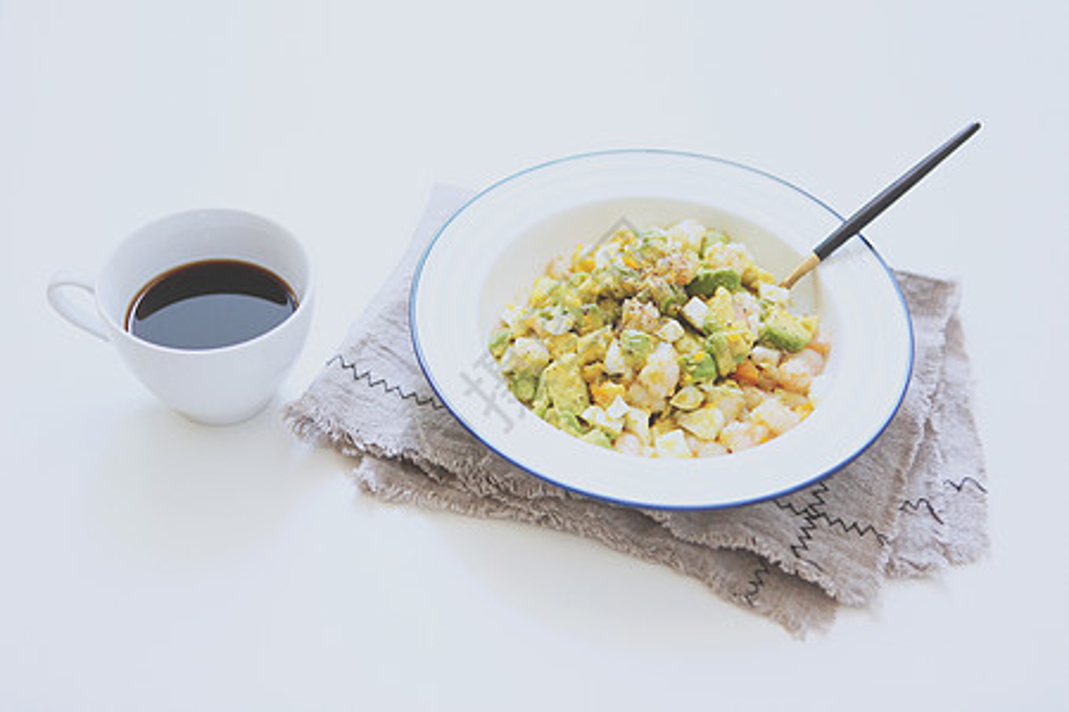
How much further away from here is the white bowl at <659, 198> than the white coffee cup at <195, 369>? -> about 132 mm
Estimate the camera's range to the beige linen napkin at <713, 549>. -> about 636 mm
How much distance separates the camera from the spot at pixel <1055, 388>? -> about 723 mm
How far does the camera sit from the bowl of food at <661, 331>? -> about 677 mm
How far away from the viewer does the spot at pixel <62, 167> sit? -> about 797 mm
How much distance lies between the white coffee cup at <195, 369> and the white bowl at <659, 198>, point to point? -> about 257 mm
